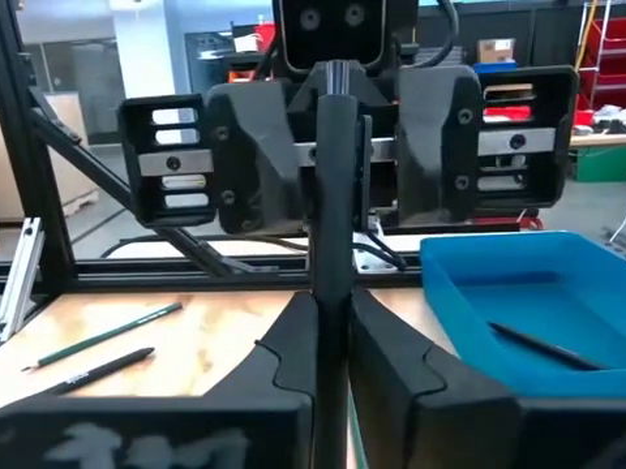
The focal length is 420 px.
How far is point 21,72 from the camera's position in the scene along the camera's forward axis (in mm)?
448

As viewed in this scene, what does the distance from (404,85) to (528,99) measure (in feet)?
0.24

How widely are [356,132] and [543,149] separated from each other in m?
0.12

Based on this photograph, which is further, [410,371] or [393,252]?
[393,252]

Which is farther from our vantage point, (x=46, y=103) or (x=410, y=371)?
(x=46, y=103)

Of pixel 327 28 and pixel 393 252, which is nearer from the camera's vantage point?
pixel 327 28

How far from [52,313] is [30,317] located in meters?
0.02

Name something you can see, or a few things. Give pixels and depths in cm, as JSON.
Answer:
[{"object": "black pen", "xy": [94, 371], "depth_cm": 37.4}, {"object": "slim green pencil", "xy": [104, 335], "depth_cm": 43.4}]

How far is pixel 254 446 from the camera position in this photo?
36 mm

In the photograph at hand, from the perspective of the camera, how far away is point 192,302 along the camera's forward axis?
0.50 meters

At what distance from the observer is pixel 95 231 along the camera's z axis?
319.8 centimetres

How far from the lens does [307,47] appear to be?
189 millimetres

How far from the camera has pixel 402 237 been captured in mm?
658

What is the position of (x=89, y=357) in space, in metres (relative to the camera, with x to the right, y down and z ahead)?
(-0.222, 0.122, 0.404)

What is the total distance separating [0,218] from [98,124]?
72.81 inches

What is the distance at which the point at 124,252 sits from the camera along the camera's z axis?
0.64 metres

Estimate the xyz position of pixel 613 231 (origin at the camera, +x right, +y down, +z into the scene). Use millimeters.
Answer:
(1920, -21, 2790)

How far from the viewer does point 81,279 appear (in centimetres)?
54.0
